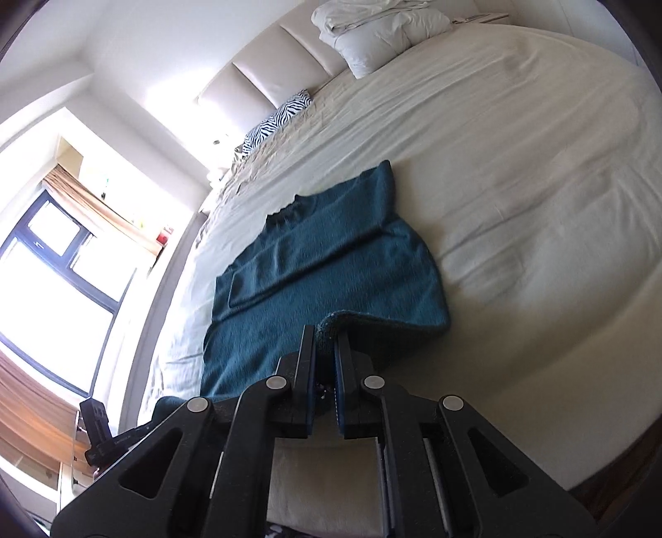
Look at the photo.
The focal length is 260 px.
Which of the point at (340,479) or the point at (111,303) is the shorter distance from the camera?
The point at (340,479)

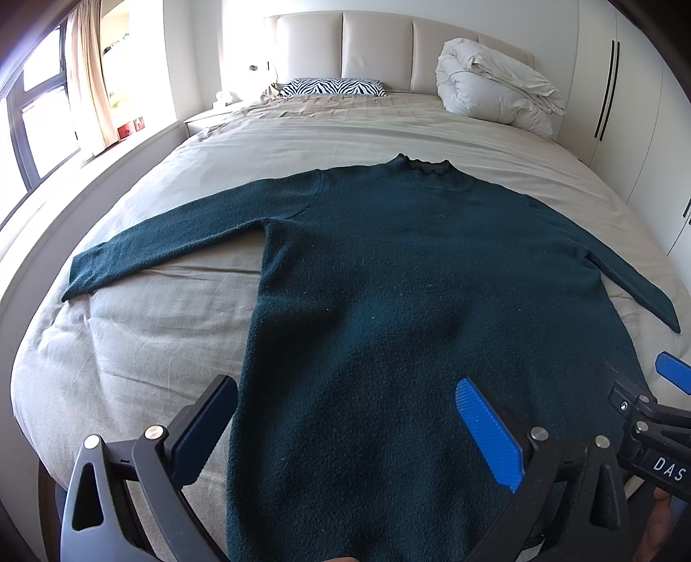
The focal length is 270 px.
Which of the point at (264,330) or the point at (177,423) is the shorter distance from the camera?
The point at (177,423)

